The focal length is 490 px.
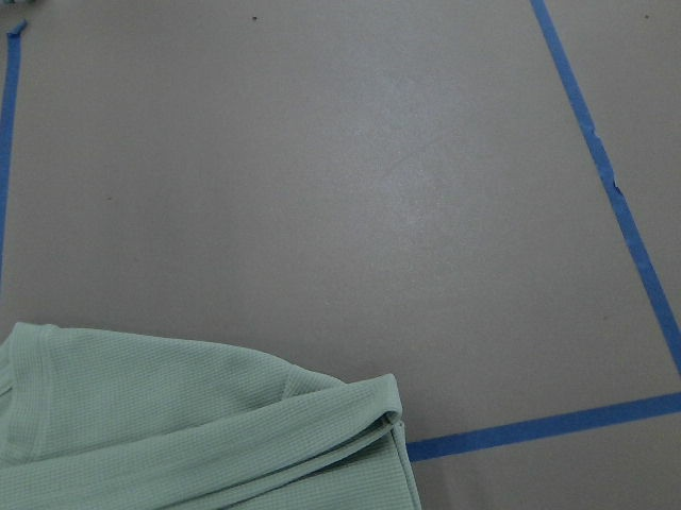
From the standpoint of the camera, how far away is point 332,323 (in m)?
0.29

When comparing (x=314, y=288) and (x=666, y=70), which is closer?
(x=314, y=288)

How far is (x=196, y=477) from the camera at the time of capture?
26.2cm

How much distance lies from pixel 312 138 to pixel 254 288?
112mm

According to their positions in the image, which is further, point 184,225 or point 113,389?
point 184,225

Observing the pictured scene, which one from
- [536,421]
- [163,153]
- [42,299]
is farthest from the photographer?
[163,153]

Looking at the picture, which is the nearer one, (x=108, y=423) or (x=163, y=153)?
(x=108, y=423)

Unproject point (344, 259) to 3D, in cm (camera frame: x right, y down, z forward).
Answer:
(0.1, 0.4, 30.5)

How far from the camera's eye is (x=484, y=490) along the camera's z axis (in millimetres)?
257

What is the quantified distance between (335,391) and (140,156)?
0.21 m

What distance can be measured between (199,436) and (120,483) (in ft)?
0.15

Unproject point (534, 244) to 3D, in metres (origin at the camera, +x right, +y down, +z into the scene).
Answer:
(0.119, -0.005, 0.305)

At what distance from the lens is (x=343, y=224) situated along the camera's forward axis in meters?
0.31

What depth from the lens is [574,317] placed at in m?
0.29

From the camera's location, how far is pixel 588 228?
308 mm

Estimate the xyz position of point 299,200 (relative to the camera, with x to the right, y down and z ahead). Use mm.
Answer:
(-28, -35, 321)

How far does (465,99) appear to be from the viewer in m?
0.35

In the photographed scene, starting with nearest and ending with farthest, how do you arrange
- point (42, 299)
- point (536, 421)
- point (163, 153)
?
point (536, 421) < point (42, 299) < point (163, 153)

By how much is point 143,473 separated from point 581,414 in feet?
0.78

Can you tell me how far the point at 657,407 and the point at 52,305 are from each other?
13.96 inches

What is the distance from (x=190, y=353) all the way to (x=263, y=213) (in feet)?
0.32

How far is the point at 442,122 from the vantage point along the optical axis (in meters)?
0.34

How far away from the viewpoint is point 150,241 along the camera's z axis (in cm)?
31.4
